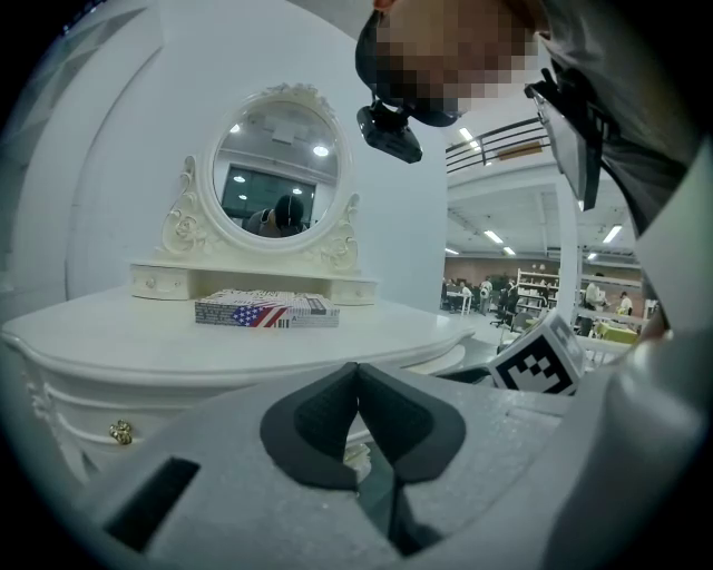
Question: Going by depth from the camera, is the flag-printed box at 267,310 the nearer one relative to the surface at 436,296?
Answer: yes

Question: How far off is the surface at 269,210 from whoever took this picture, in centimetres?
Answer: 50.5 cm

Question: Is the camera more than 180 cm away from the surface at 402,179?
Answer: no

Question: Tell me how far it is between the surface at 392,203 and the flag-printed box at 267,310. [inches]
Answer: 28.4 in

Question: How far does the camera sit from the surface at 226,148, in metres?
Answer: 0.388 m

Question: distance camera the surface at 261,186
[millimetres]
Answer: 483 mm

